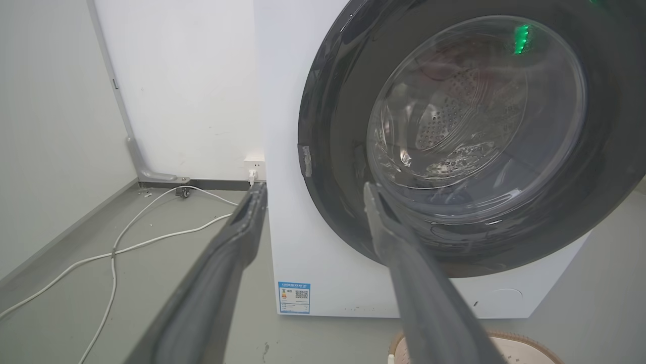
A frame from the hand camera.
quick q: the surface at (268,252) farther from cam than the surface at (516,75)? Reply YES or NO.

YES

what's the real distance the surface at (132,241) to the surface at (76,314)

about 27.1 centimeters

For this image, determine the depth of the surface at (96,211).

about 86.8 centimeters

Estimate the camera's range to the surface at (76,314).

about 59.8 centimeters

